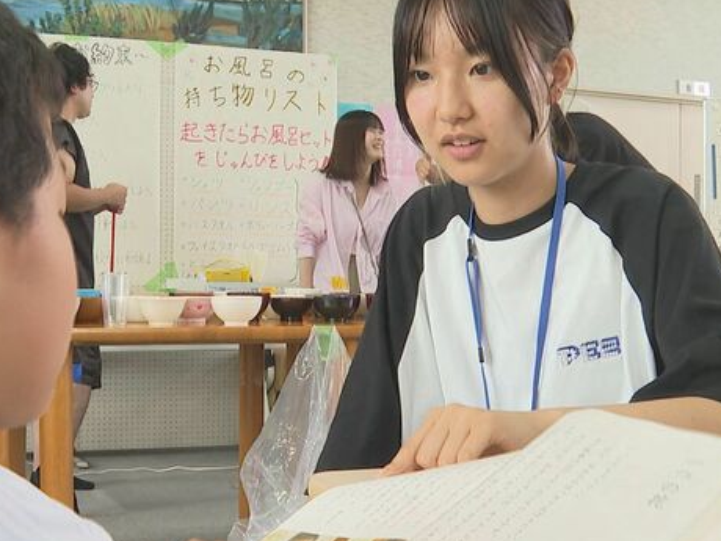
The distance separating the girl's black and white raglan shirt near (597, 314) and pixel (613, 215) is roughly 0.1 m.
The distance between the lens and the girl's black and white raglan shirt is 1.4 m.
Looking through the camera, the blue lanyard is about 1.5 m away.
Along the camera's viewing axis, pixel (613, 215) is 1.5 m out.
